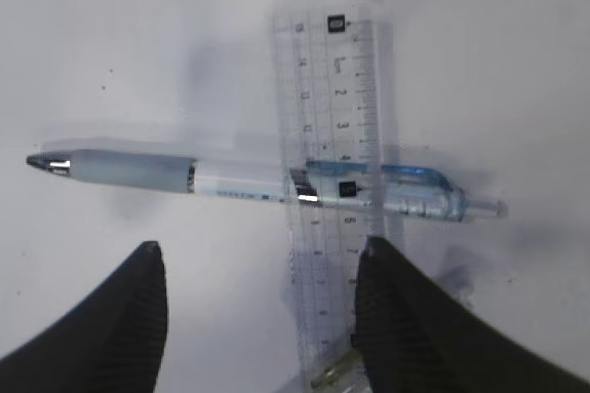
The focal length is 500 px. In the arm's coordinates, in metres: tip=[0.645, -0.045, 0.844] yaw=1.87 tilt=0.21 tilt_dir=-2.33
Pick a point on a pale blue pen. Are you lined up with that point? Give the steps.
Pale blue pen: pixel (241, 177)
Going straight down, the gripper lands at: (269, 195)
Offset right in the image ≈ -0.009 m
Offset up in the image ≈ 0.006 m
Image right, in the arm's axes = (cos(yaw), sin(yaw)) = (cos(1.87), sin(1.87)) = (-0.295, 0.956)
Image up, in the arm's axes = (-sin(yaw), cos(yaw)) = (-0.956, -0.295)
Move = offset right × image right + offset up × image up = -0.009 × (-0.295, 0.956) + 0.006 × (-0.956, -0.295) = (-0.003, -0.010) m
Target = tip + move = (0.645, -0.045) + (-0.003, -0.010) = (0.642, -0.055) m
Distance to move = √((-0.003)² + (-0.010)²) = 0.010 m
Lined up (within 0.02 m)? 0.010 < 0.02, so yes
